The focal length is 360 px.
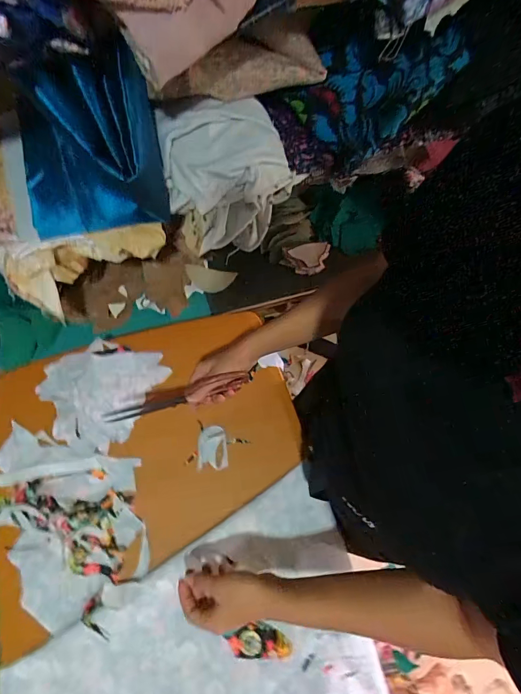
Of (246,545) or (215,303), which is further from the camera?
(215,303)

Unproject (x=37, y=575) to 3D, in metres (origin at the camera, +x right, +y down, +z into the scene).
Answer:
(-0.319, 0.326, 0.518)

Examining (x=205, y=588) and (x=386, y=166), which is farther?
(x=386, y=166)

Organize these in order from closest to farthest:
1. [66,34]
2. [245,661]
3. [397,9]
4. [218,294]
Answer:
1. [66,34]
2. [397,9]
3. [245,661]
4. [218,294]

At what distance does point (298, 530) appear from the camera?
0.538m

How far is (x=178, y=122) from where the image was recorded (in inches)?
19.12

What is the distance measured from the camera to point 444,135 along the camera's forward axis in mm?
621

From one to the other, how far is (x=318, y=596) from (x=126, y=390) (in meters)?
0.408

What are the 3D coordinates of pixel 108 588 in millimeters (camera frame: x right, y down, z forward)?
(-211, 336, 504)

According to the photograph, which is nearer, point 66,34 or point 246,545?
point 66,34

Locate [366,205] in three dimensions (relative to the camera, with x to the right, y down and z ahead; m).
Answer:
(0.235, -0.314, 0.800)

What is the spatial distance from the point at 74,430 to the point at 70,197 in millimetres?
349

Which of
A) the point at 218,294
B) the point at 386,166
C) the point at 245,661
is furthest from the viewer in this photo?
the point at 218,294

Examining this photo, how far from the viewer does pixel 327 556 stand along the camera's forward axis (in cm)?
52.9

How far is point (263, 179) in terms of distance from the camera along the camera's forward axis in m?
0.507

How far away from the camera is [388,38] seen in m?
0.427

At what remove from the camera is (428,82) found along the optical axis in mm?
519

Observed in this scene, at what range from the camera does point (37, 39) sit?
13.19 inches

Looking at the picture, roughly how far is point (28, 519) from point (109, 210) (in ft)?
1.528

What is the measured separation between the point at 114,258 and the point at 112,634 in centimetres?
52.9

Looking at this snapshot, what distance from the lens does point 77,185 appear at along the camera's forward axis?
0.473m

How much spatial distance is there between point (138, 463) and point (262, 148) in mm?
505

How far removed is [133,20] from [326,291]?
33.0cm
